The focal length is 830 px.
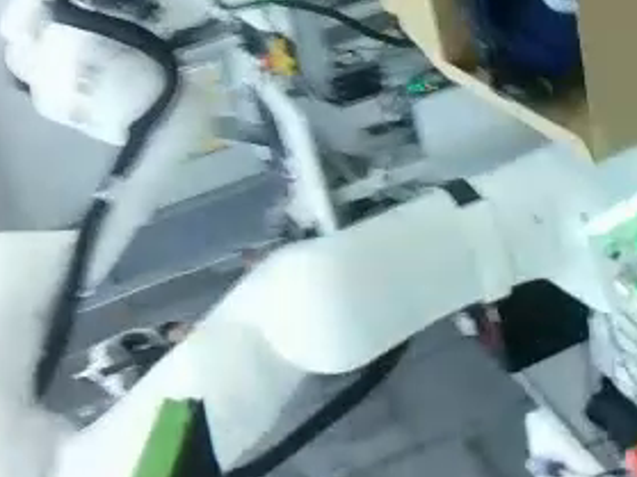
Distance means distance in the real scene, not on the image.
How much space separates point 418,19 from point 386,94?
1900 millimetres

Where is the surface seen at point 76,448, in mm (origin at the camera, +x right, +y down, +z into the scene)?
(-217, 187, 698)

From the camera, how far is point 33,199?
5.865 metres

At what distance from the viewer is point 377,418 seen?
4231 mm

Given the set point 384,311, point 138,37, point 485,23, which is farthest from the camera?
point 138,37

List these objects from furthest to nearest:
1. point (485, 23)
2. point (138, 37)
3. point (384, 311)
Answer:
point (138, 37)
point (384, 311)
point (485, 23)

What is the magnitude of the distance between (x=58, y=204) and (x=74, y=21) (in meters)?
5.478

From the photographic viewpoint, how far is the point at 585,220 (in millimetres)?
704

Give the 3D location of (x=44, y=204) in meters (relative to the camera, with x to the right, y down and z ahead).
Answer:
(-2.044, -0.237, 5.903)

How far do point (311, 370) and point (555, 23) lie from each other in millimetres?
371

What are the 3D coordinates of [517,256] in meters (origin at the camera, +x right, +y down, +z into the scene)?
(0.175, 0.017, 0.711)

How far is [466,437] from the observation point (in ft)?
12.990

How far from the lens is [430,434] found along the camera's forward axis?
4044 millimetres

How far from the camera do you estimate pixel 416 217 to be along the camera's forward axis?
2.320ft

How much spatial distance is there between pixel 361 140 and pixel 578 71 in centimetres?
209.3

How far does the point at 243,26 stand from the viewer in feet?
7.840

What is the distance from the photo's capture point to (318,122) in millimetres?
2430

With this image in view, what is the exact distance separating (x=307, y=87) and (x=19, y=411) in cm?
170.9

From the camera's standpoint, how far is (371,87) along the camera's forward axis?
90.83 inches

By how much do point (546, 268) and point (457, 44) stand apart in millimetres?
274

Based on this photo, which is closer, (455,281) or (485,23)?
(485,23)

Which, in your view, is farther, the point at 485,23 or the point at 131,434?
the point at 131,434
